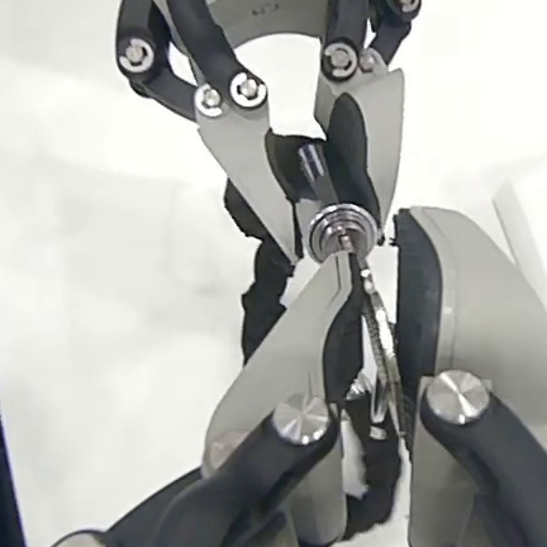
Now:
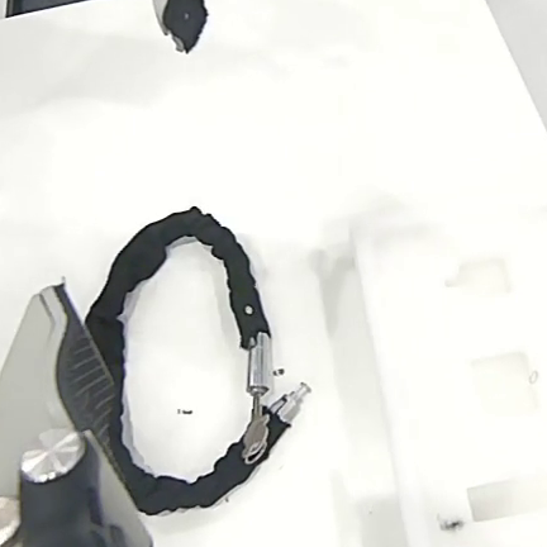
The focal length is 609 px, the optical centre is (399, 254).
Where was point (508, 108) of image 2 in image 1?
out of view
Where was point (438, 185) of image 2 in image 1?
out of view
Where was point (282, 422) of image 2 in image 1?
hidden
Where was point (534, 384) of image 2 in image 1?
out of view
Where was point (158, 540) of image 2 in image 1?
out of view
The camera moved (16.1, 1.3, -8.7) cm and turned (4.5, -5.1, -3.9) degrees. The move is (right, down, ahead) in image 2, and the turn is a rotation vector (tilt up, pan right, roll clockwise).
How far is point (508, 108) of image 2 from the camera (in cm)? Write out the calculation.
In image 1: out of view, so can't triangulate
Depth by eye ~ 62.1 cm
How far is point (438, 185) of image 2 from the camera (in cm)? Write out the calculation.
In image 1: out of view, so can't triangulate
Depth by eye ~ 58.3 cm
